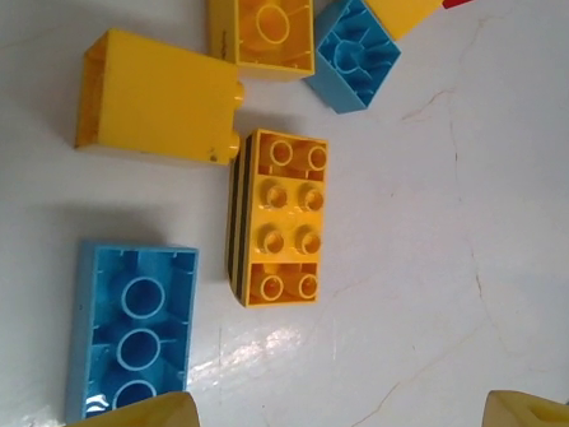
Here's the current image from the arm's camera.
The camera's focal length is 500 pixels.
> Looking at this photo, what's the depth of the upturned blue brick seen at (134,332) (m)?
0.156 m.
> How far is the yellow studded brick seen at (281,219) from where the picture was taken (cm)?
18.5 cm.
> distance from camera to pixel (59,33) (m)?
0.161 m.
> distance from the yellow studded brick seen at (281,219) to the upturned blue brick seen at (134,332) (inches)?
2.5 in.
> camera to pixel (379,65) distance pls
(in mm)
207 mm.
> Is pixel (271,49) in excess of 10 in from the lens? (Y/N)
N.
